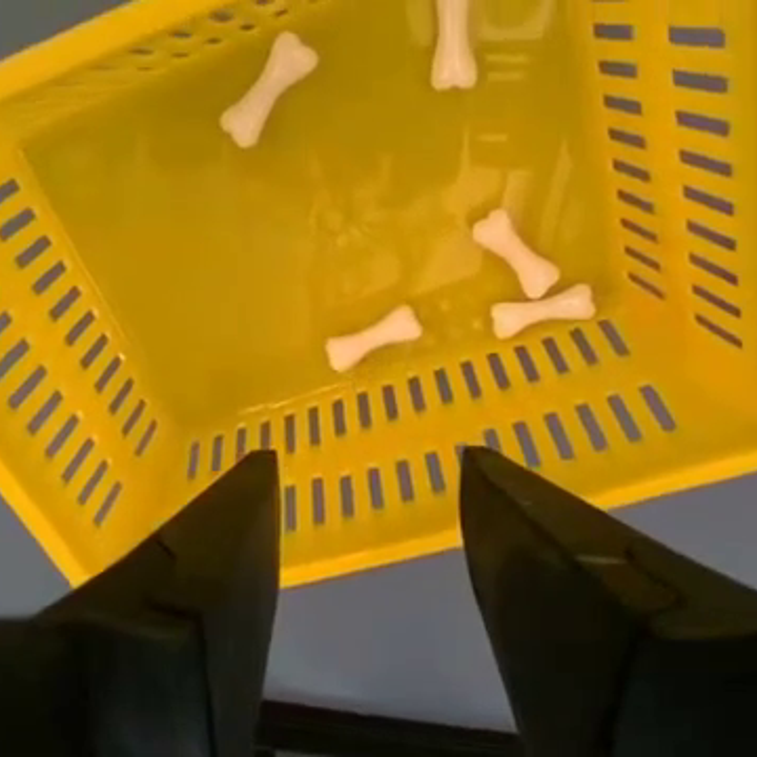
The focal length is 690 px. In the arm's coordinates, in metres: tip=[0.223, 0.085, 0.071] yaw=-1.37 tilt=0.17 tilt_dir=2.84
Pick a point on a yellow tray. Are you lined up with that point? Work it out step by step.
Yellow tray: at (101, 270)
Spot straight below the gripper: (373, 309)
Offset right in the image ≈ -0.067 m
Offset up in the image ≈ 0.010 m
Image right, in the arm's axes = (cos(yaw), sin(yaw)) = (cos(-1.37), sin(-1.37)) = (0.199, -0.980)
Image up, in the arm's axes = (-sin(yaw), cos(yaw)) = (0.980, 0.199)
Move = offset right × image right + offset up × image up = -0.067 × (0.199, -0.980) + 0.010 × (0.980, 0.199) = (-0.004, 0.068) m
Target = tip + move = (0.223, 0.085) + (-0.004, 0.068) = (0.219, 0.153) m
Distance to move = √((-0.004)² + 0.068²) = 0.068 m
Lined up (within 0.02 m)? 0.068 ≥ 0.02, so no
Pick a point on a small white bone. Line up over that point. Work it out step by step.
Small white bone: at (293, 59)
Spot straight below the gripper: (373, 309)
Offset right in the image ≈ -0.019 m
Offset up in the image ≈ 0.058 m
Image right, in the arm's axes = (cos(yaw), sin(yaw)) = (cos(-1.37), sin(-1.37)) = (0.199, -0.980)
Image up, in the arm's axes = (-sin(yaw), cos(yaw)) = (0.980, 0.199)
Move = offset right × image right + offset up × image up = -0.019 × (0.199, -0.980) + 0.058 × (0.980, 0.199) = (0.053, 0.030) m
Target = tip + move = (0.223, 0.085) + (0.053, 0.030) = (0.276, 0.115) m
Distance to move = √(0.053² + 0.030²) = 0.061 m
Lined up to begin with (within 0.02 m)? 0.061 ≥ 0.02, so no
